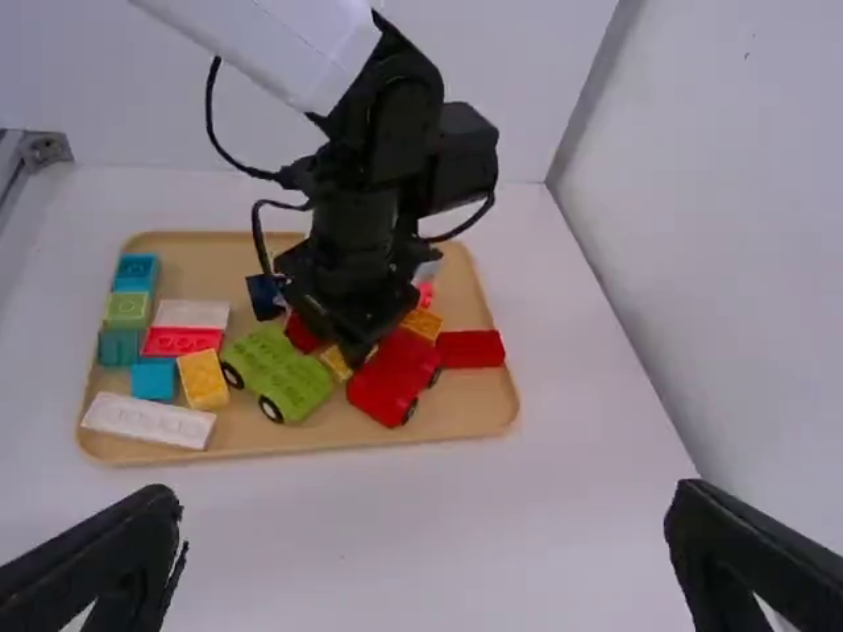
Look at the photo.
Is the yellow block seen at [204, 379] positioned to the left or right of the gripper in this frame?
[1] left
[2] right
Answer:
[1] left
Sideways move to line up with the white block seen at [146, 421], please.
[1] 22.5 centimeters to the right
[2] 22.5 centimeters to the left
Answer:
[2] 22.5 centimeters to the left
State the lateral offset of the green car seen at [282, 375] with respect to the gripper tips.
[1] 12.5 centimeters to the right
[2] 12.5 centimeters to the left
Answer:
[2] 12.5 centimeters to the left
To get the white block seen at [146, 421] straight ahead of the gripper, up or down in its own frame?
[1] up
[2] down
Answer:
[2] down
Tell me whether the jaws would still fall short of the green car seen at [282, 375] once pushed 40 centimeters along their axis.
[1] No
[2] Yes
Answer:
[1] No
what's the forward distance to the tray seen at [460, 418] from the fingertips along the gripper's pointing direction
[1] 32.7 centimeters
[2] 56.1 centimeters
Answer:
[1] 32.7 centimeters
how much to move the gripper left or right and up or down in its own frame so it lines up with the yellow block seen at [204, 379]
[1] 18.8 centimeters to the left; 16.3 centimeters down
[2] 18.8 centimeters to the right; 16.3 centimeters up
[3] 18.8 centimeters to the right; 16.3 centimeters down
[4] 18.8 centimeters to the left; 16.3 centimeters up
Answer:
[1] 18.8 centimeters to the left; 16.3 centimeters down
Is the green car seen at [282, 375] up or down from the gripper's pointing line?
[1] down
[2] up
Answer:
[1] down
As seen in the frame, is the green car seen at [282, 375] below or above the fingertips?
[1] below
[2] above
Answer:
[2] above
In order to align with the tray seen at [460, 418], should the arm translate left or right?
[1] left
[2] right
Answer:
[2] right
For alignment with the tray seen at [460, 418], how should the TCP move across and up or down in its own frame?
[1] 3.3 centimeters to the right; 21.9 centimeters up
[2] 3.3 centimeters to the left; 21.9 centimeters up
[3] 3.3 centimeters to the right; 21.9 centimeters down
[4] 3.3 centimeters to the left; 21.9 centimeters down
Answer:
[3] 3.3 centimeters to the right; 21.9 centimeters down
